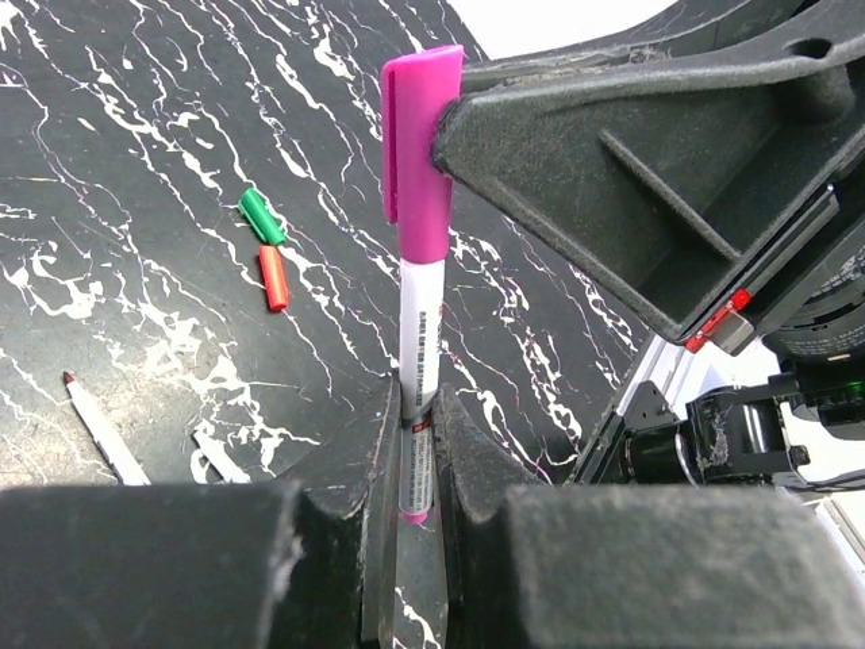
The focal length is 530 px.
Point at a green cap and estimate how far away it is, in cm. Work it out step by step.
Location: (250, 206)
Endpoints: (243, 193), (278, 245)
Span in the image = √((278 − 243)² + (245 − 193)²) = 63 px
Real span ≈ 4.1 cm
Distance = focal length × real span ÷ span in the image = 530 × 4.1 ÷ 63 = 34.5 cm
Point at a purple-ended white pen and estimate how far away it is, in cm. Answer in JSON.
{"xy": [419, 81], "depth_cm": 9.3}
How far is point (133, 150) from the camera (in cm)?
32.8
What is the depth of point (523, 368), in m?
0.468
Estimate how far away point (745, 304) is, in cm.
13.5
